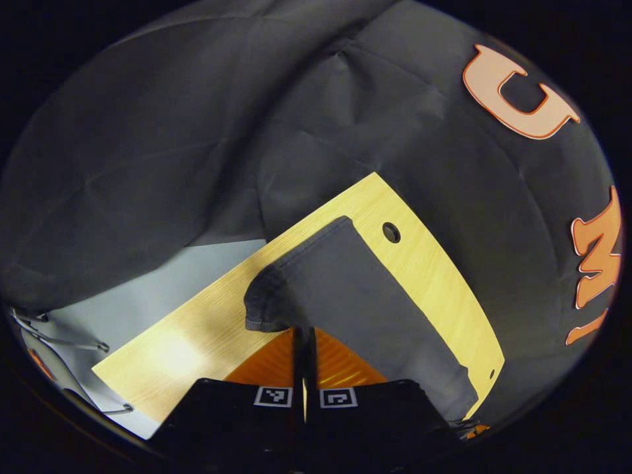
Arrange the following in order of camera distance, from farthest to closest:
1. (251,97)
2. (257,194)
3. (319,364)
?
1. (257,194)
2. (251,97)
3. (319,364)

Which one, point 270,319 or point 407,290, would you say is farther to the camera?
point 407,290

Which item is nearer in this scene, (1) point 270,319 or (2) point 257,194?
(1) point 270,319

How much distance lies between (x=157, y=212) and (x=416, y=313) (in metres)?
0.756

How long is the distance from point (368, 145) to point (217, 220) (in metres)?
0.694

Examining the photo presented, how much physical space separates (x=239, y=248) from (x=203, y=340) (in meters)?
0.900

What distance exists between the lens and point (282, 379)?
0.076 metres

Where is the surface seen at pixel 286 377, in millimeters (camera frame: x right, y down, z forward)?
(-13, 75, 78)

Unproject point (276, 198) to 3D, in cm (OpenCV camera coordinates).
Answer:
(-14.7, -16.5, 77.1)

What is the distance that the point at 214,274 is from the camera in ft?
3.145

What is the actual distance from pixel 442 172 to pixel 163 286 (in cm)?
122.4

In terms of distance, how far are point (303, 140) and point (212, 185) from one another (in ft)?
1.078

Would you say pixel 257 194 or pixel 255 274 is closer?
pixel 255 274

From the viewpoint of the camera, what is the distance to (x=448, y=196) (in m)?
0.478

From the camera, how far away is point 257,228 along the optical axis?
3.420 feet

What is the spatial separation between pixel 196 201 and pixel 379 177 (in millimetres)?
578

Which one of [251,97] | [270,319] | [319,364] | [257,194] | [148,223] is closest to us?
[319,364]

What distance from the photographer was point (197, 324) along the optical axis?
218 mm

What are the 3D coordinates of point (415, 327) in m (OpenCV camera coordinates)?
(0.203, 0.204, 0.354)

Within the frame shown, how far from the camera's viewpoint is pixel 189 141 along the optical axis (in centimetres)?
37.9

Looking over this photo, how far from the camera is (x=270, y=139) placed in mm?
575

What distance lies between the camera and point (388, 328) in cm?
32.7

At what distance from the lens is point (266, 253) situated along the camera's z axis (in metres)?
0.304
